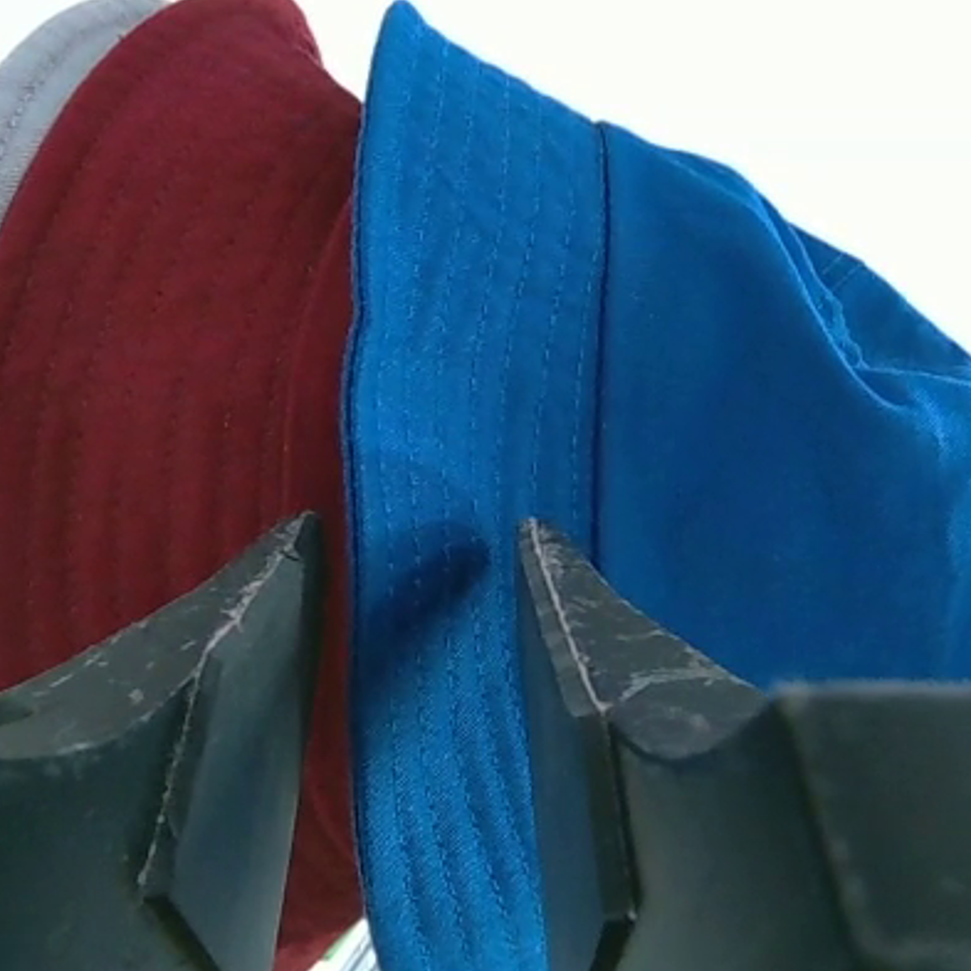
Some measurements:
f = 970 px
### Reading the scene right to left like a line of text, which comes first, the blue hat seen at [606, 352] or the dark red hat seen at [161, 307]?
The blue hat

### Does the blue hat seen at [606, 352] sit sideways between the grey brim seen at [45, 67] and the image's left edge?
No

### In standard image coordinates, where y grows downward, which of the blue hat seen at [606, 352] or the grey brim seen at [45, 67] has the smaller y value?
The grey brim

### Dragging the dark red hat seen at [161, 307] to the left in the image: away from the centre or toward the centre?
Away from the centre

